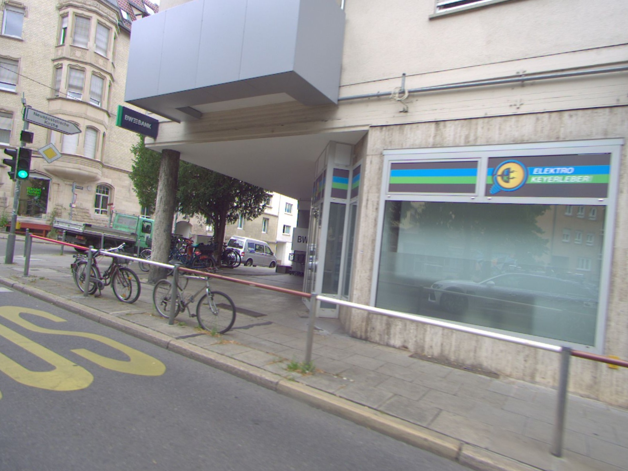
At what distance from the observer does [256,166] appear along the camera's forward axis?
36.0 ft

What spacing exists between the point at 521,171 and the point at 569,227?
1.04m

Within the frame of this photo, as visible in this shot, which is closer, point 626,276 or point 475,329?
point 626,276

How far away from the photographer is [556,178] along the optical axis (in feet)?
16.7

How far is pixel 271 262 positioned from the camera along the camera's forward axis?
101 ft

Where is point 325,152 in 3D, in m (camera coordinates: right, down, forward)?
(0.26, -1.65, 8.05)

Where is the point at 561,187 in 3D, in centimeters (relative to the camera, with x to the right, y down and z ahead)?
(331, -62, 502)

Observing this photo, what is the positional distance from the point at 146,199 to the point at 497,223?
12.9 meters

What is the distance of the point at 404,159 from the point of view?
20.5 ft

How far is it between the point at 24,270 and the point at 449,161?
920 cm

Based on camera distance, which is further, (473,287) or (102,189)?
(102,189)

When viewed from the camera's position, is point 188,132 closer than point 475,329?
No

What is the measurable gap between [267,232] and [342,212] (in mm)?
41467

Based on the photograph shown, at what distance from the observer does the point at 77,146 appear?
86.3 ft

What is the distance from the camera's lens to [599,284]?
15.5ft

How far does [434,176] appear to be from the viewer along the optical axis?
598 cm

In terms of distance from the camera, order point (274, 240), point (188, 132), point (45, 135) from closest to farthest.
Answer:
1. point (188, 132)
2. point (45, 135)
3. point (274, 240)

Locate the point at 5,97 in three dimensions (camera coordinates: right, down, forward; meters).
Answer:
(-19.56, -8.41, 25.90)

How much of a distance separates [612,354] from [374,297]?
325 centimetres

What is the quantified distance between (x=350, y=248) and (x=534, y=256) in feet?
10.7

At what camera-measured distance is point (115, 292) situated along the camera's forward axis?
7.35m

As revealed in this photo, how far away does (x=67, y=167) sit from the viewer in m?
26.0

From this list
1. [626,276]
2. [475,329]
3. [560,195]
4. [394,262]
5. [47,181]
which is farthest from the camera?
[47,181]
